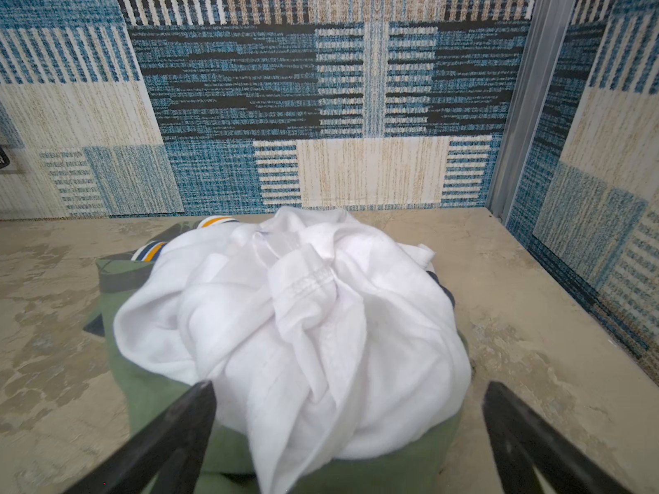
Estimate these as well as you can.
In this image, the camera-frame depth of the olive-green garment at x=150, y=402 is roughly 14 centimetres.
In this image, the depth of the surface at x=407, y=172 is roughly 48 centimetres.
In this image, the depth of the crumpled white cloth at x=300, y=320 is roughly 11 centimetres.
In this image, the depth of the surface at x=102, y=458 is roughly 20 centimetres.
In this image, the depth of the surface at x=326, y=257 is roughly 15 centimetres.
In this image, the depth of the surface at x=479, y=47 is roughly 38 centimetres.
